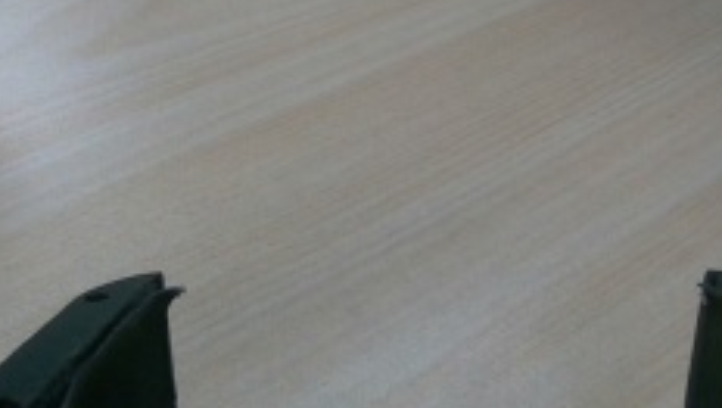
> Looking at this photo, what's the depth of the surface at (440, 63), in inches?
Around 7.8 inches.
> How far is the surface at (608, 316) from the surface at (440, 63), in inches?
~3.6 inches
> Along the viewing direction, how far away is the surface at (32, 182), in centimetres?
16.6 centimetres from the camera.
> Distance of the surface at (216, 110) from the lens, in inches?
7.2 inches from the camera.
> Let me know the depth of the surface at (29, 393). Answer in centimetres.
Estimated at 6.5 centimetres.
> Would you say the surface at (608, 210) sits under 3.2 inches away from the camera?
Nope.
